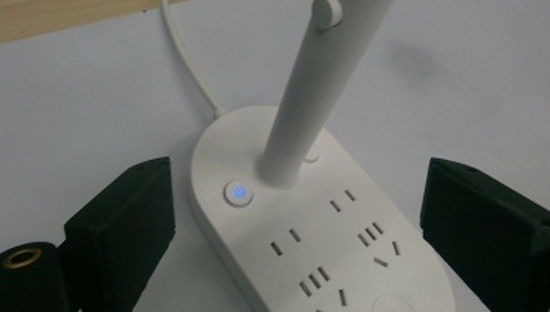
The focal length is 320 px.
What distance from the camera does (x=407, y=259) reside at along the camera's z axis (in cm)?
18.1

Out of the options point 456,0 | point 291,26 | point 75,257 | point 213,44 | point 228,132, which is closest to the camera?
point 75,257

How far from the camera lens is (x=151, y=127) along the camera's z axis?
0.22m

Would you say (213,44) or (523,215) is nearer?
(523,215)

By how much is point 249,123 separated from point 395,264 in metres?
0.12

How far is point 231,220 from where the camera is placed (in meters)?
0.17

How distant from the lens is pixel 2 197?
0.18 metres

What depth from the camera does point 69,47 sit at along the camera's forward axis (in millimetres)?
243

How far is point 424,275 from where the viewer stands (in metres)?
0.18

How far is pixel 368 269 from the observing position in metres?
0.17

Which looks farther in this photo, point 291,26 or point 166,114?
point 291,26

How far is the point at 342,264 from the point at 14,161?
202mm

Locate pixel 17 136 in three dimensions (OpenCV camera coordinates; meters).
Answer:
(-0.164, -0.012, 0.200)

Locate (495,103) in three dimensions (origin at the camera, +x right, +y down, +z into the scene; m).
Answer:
(0.216, -0.051, 0.319)

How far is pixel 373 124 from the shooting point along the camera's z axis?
0.890 ft

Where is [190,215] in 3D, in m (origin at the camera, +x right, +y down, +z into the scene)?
(-0.053, 0.037, 0.199)

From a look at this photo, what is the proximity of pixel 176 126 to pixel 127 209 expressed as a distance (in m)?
0.17

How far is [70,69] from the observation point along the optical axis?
23.3cm

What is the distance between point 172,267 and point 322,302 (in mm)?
85

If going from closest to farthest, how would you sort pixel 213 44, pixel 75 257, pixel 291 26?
pixel 75 257
pixel 213 44
pixel 291 26

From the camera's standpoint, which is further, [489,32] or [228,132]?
[489,32]

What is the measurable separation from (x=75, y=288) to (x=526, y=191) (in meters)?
0.32
